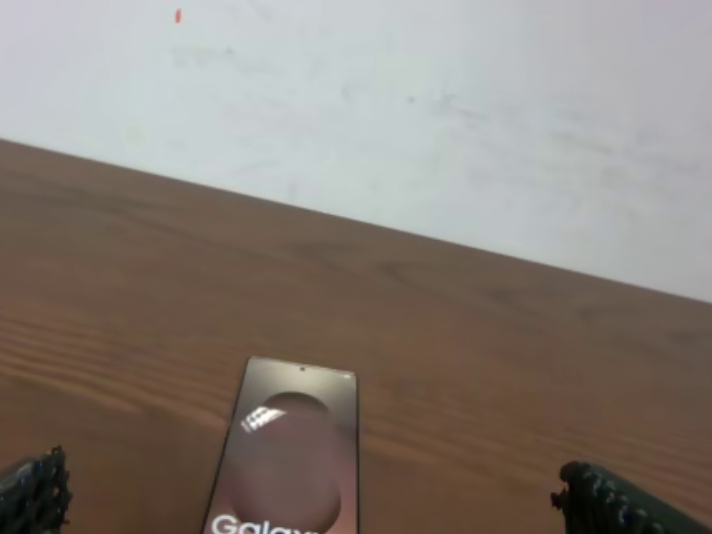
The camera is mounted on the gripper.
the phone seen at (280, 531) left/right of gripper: left
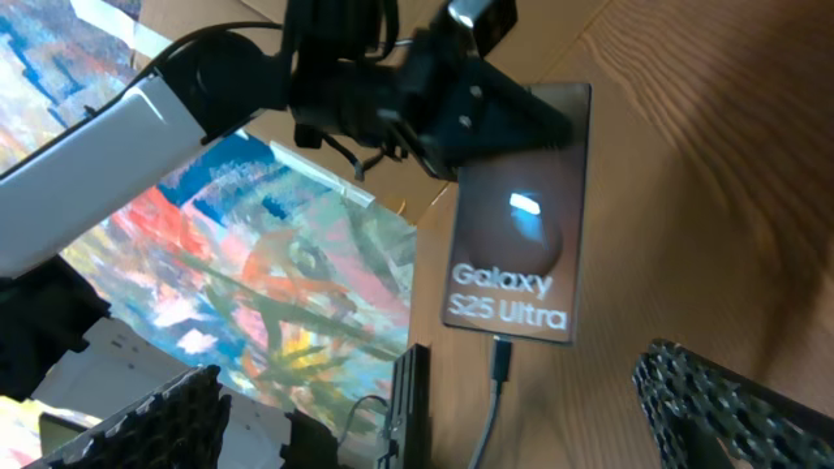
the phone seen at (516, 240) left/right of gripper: right
